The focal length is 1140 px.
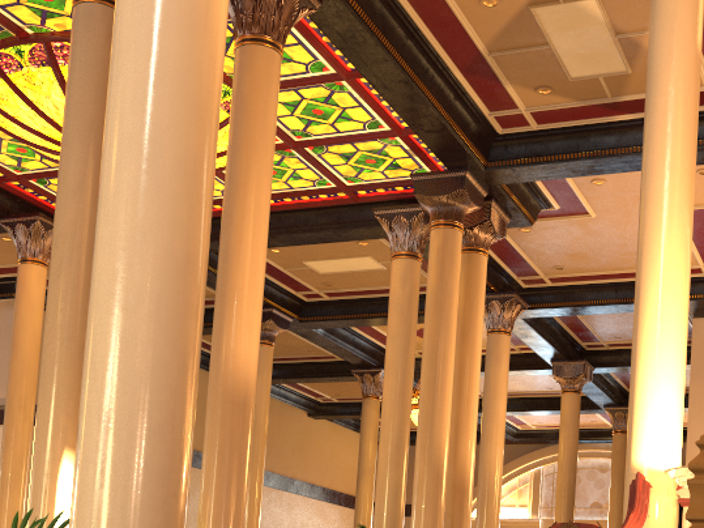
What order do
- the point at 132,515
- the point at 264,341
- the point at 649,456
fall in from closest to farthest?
1. the point at 132,515
2. the point at 649,456
3. the point at 264,341

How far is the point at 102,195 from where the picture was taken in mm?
3755

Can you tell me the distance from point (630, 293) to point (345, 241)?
14.7ft

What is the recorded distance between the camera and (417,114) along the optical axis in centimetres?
1143

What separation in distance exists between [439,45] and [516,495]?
1991 cm

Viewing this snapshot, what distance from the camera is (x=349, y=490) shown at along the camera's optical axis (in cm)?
2888

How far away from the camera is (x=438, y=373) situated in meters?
12.1

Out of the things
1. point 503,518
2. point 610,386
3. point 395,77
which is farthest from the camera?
point 503,518

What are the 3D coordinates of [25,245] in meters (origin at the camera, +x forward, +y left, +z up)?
(15.08, 4.07, 0.17)

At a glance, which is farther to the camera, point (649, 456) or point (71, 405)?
point (71, 405)

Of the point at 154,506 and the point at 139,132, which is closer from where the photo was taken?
the point at 154,506

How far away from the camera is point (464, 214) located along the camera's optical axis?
12.7 meters

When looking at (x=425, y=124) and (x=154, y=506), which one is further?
(x=425, y=124)

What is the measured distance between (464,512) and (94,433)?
9403 millimetres

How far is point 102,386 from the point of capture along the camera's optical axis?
3.52 m

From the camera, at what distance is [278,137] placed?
12827 millimetres

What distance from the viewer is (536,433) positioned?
28.4m

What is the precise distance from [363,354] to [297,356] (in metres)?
2.03

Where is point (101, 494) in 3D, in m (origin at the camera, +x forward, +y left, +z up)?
(3.41, 0.75, -0.68)

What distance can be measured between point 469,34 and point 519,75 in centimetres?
84

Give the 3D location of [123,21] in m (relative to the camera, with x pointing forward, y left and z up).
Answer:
(3.89, 0.71, 0.72)

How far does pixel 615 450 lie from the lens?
2340 centimetres

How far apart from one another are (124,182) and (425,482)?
337 inches
